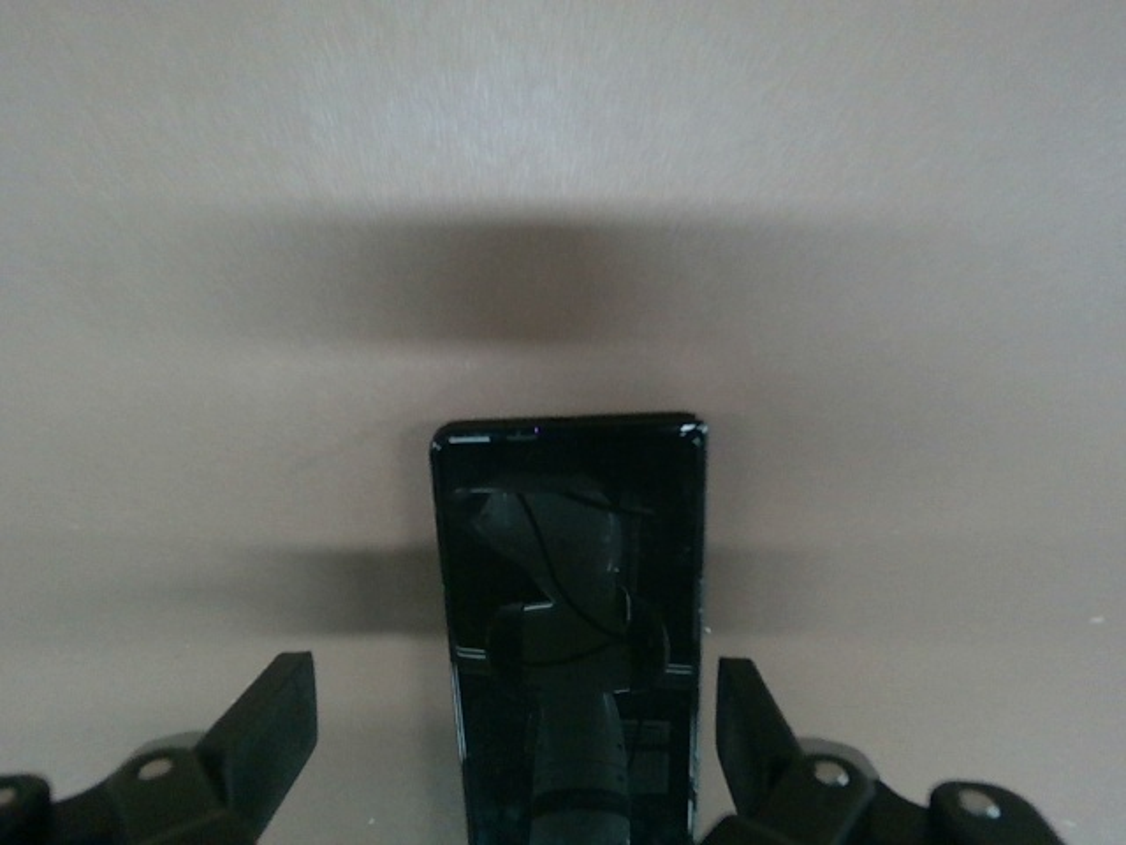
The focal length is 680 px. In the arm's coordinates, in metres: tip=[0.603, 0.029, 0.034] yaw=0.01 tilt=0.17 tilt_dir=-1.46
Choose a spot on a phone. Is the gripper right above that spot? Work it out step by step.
Phone: pixel (569, 514)
Where the gripper would land: (525, 623)
Gap right in the image ≈ 0.012 m
Gap up in the image ≈ 0.032 m
Image right, in the arm's axes = (cos(yaw), sin(yaw)) = (cos(0.01), sin(0.01)) = (1.000, 0.010)
Image up, in the arm's axes = (-sin(yaw), cos(yaw)) = (-0.010, 1.000)
Move = gap right × image right + gap up × image up = 0.012 × (1.000, 0.010) + 0.032 × (-0.010, 1.000) = (0.012, 0.032) m
Goal = tip + move = (0.603, 0.029) + (0.012, 0.032) = (0.615, 0.061) m
Distance to move = √(0.012² + 0.032²) = 0.034 m
Lined up (within 0.02 m)? 0.034 ≥ 0.02, so no
